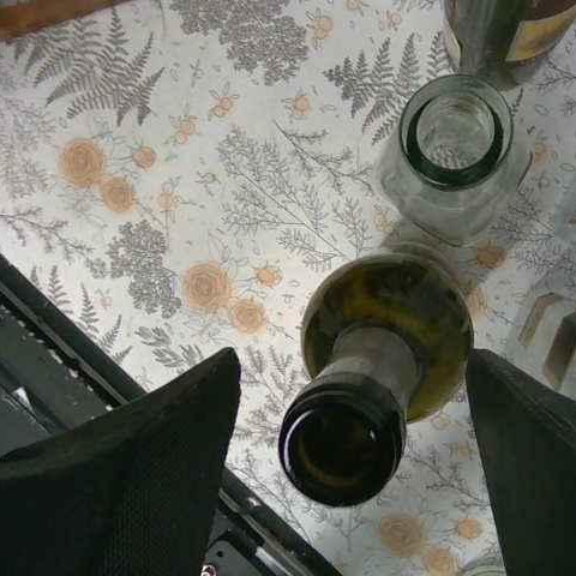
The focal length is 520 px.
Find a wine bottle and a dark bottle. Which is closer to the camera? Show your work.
Wine bottle: pixel (385, 335), depth ≈ 17.2 cm
Dark bottle: pixel (503, 33), depth ≈ 25.2 cm
Comparison: 17.2 < 25.2
Closer to the camera: wine bottle
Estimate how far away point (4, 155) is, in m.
0.44
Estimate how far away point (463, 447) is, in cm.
41.1
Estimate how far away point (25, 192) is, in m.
0.44
